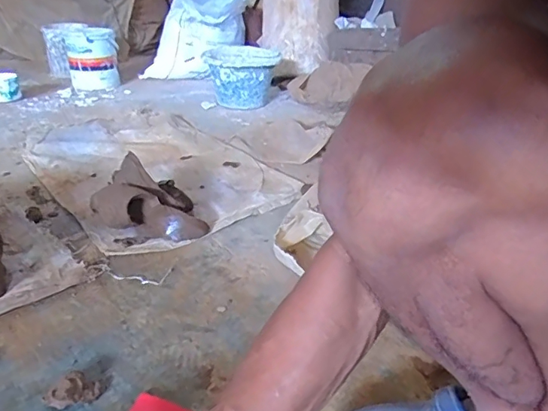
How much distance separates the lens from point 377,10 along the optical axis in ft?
5.73

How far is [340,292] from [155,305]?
0.39 m

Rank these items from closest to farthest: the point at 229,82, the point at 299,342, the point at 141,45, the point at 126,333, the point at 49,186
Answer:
the point at 299,342, the point at 126,333, the point at 49,186, the point at 229,82, the point at 141,45

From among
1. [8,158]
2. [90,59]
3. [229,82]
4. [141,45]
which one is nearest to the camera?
[8,158]

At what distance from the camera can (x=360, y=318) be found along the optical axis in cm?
38.3

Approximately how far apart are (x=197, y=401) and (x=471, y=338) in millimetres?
392

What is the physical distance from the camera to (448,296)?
0.768 feet

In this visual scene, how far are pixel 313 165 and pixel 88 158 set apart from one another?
1.717 feet

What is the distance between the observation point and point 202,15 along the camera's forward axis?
160.9 cm

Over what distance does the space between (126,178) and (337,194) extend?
2.246 ft

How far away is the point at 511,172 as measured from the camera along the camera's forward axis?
0.17 meters

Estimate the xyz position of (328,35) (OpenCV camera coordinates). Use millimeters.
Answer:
(196, -614, 1692)

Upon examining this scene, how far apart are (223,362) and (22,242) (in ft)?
1.41

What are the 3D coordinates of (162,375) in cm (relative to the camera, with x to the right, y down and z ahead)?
(-13.7, 21.0, 58.1)

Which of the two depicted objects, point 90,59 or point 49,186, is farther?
point 90,59

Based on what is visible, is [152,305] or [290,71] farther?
[290,71]

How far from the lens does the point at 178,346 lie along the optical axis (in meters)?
0.62

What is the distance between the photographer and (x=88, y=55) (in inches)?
61.46

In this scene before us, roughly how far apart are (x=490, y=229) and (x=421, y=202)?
0.03m

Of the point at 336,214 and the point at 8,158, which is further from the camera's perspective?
the point at 8,158

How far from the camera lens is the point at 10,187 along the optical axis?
3.141 ft

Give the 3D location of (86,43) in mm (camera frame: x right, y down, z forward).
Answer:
(-626, -540, 1566)

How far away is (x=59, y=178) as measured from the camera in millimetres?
1007
